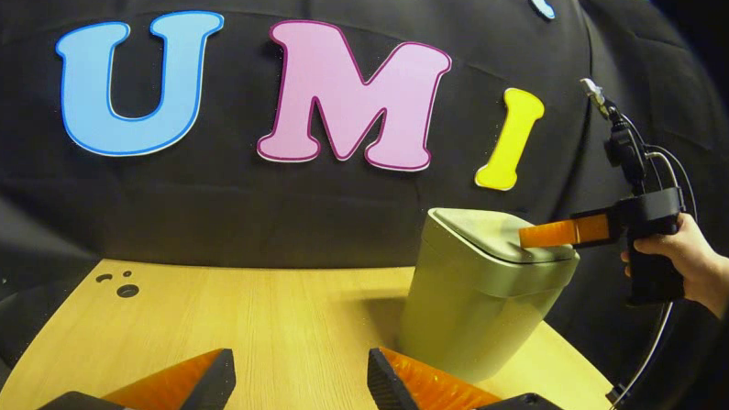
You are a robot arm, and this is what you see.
1. How much is the distance from point (173, 250) to point (401, 202), in centimeters?
53.3 cm.
2. What's the camera's distance to point (204, 58), in centimeters?
38.0 cm.
3. I want to know how far point (317, 66) is from the camera. Measure in centimeters.
46.3 cm.
4. Point (401, 202) — depth, in centimeters?
64.8 cm.
5. Where along the depth axis is point (166, 225), counting from the camera, in centimeters?
51.7 cm.
6. Pick the farther one: point (502, 326) or point (454, 80).
Point (454, 80).
7. Along the viewing direction, how far away is point (173, 250), in centimeters?
55.7 cm.
8. What distance is there between point (166, 225) and point (454, 80), in centimeters?
69.8 cm.
